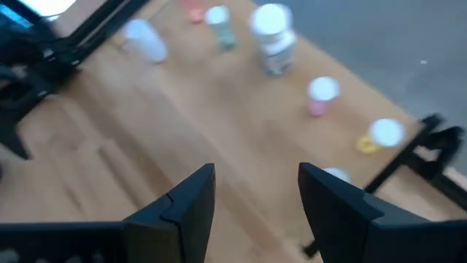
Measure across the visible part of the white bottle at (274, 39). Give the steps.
Physical size ≈ 4.4 cm
Opposite edges: (257, 43), (295, 35)
Size in the image = √((295 − 257)² + (43 − 35)²) = 39 px
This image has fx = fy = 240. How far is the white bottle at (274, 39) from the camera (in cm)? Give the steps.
Depth = focal length × physical size ÷ size in the image = 240 × 4.4 ÷ 39 = 27.1 cm
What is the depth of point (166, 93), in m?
0.350
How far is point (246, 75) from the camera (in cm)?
33.5
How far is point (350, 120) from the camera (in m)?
0.292
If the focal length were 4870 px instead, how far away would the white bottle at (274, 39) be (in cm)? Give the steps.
Depth = focal length × physical size ÷ size in the image = 4870 × 4.4 ÷ 39 = 549.4 cm
